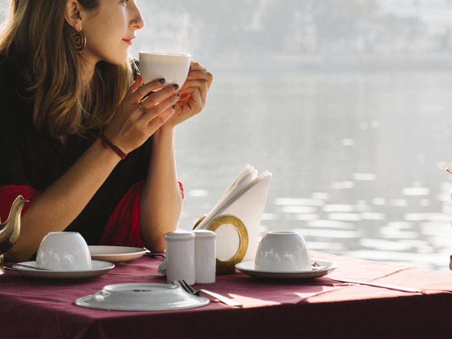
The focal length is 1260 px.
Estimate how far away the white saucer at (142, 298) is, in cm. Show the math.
Endpoints: (75, 300), (210, 300)
True span: about 14.5 cm
Span in pixels = 210 - 75 = 135 px
Distance from the camera = focal length * true span / span in pixels = 1260 * 14.5 / 135 = 135.3 cm
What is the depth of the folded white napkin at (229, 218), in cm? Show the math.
Endpoints: (246, 166), (225, 271)
True span: about 14.4 cm
Span in pixels = sqrt((246 - 225)^2 + (271 - 166)^2) = 107 px
Distance from the camera = focal length * true span / span in pixels = 1260 * 14.4 / 107 = 169.6 cm
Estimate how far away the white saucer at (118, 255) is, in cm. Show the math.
Endpoints: (89, 249), (149, 252)
True span: about 8.5 cm
Span in pixels = sqrt((149 - 89)^2 + (252 - 249)^2) = 60 px
Distance from the camera = focal length * true span / span in pixels = 1260 * 8.5 / 60 = 178.5 cm
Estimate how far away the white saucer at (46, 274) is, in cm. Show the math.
Endpoints: (12, 268), (114, 267)
True span: about 12.6 cm
Span in pixels = sqrt((114 - 12)^2 + (268 - 267)^2) = 102 px
Distance from the camera = focal length * true span / span in pixels = 1260 * 12.6 / 102 = 155.6 cm
